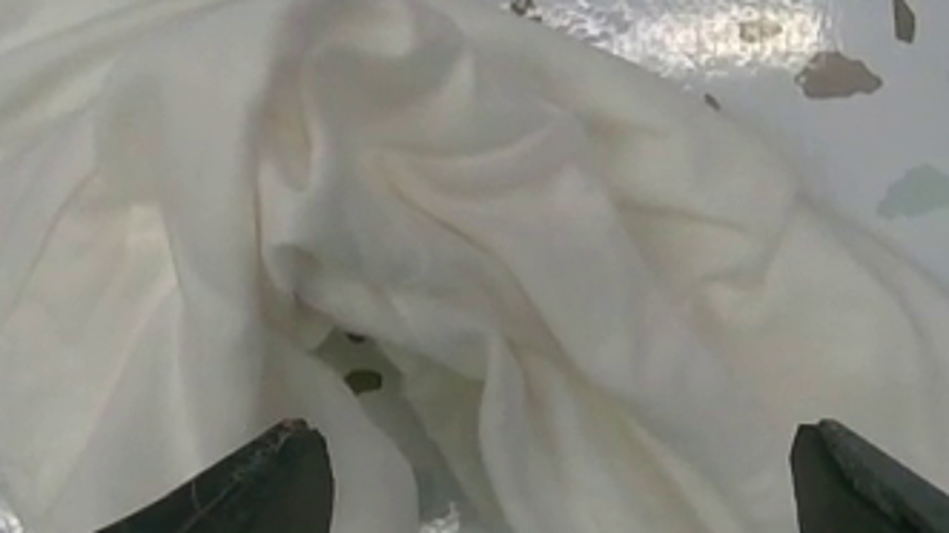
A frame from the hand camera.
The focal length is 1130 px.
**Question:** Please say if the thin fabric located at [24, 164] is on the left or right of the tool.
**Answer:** left

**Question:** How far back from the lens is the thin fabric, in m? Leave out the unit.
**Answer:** 0.205

